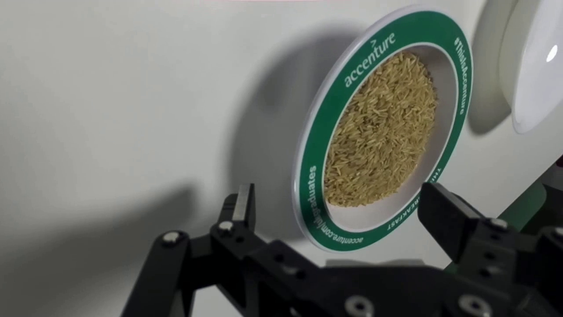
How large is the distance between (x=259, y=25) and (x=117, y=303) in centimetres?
18.6

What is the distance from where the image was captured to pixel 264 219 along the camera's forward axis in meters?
0.225

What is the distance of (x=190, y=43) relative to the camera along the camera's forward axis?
0.489 feet

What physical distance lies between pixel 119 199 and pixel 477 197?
49.6 cm

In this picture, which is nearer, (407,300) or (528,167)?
(407,300)

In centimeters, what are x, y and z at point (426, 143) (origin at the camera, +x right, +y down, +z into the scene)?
(11.8, -1.2, 23.7)

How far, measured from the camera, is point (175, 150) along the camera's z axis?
16.6 centimetres

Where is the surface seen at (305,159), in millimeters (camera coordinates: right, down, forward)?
(15, 1, 154)

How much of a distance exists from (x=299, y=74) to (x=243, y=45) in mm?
43

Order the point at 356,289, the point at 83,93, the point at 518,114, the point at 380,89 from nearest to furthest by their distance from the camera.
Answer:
1. the point at 356,289
2. the point at 83,93
3. the point at 380,89
4. the point at 518,114

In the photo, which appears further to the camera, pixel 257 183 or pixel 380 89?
pixel 257 183

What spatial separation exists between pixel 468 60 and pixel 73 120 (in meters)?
0.235

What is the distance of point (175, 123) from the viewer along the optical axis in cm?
16.0

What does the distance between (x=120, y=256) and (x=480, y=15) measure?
34.6 cm

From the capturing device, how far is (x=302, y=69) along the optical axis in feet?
0.628

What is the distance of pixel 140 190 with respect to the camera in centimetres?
16.5

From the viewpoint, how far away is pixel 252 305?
0.098 metres

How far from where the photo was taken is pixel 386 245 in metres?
0.355

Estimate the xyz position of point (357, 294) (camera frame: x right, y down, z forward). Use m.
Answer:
(0.020, 0.034, 0.074)

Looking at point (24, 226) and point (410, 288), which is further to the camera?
point (24, 226)

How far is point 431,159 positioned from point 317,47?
5.07 inches

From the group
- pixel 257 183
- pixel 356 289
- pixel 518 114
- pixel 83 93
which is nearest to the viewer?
pixel 356 289

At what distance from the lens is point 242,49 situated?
0.165 metres
